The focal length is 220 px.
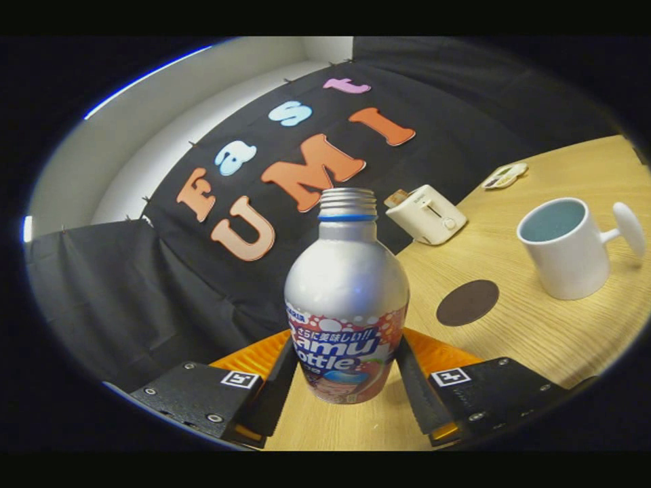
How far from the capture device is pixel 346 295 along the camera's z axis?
3.59 inches

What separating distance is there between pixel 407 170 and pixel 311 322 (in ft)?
2.67

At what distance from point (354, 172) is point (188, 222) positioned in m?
0.84

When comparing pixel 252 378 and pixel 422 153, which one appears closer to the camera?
pixel 252 378

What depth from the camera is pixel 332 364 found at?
0.10m

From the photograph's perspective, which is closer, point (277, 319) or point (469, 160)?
point (469, 160)

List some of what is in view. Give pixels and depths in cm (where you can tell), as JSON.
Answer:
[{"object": "bottle", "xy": [346, 298], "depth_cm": 9.1}, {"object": "table", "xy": [530, 332]}]

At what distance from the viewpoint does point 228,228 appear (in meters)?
0.94

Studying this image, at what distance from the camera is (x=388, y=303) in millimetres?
94

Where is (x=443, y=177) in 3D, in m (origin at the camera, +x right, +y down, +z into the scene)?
(0.444, -0.297, 0.732)

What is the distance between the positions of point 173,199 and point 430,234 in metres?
1.21

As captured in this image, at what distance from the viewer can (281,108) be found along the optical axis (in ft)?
2.62

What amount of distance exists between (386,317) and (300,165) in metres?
0.84

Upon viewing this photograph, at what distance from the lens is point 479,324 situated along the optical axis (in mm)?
190

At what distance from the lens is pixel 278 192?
0.86 metres

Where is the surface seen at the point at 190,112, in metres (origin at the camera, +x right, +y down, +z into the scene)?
(-0.947, -1.053, 1.047)

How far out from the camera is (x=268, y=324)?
39.86 inches

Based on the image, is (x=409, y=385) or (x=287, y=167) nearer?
(x=409, y=385)
